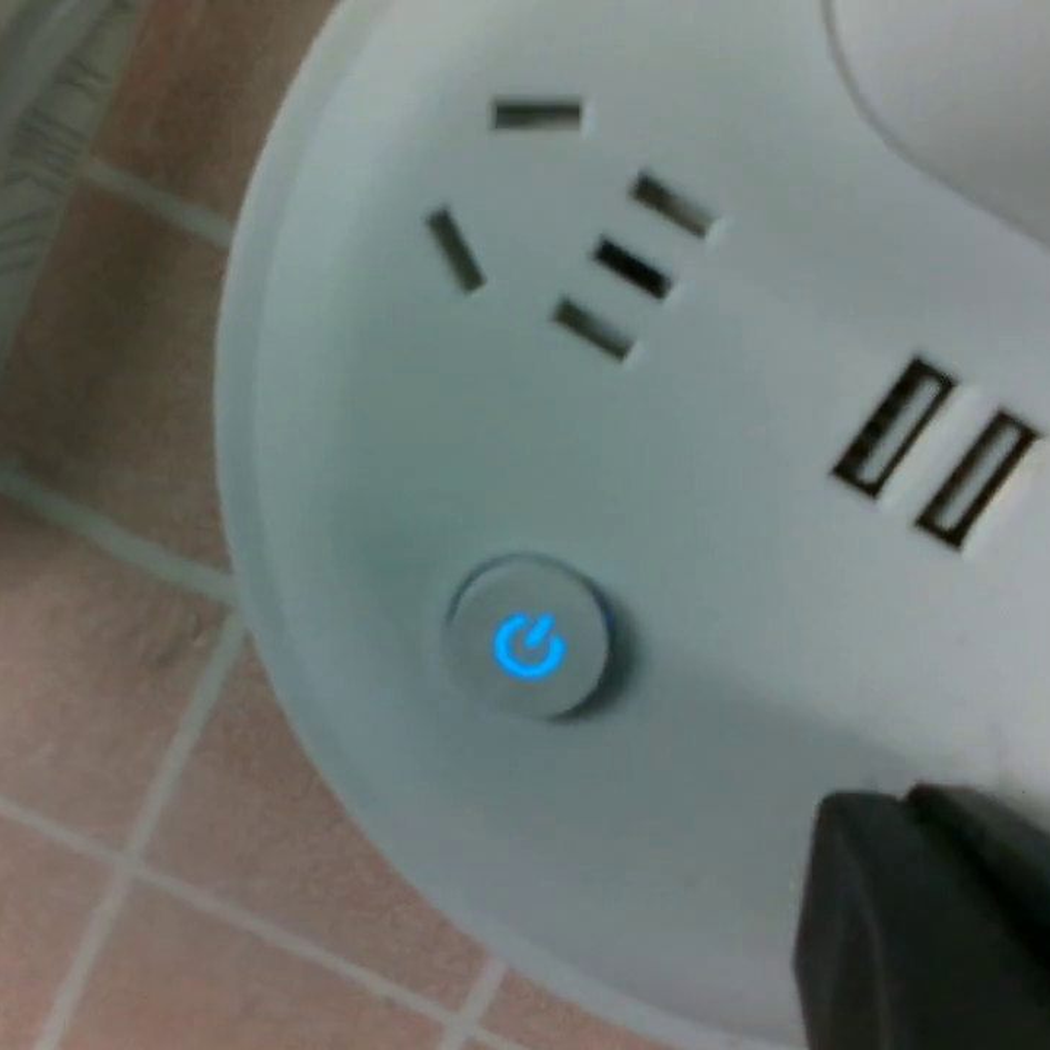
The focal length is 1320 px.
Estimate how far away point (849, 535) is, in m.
0.12
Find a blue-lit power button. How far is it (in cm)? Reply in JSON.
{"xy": [525, 632], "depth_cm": 12.3}
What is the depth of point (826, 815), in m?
0.10
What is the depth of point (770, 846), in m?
0.13
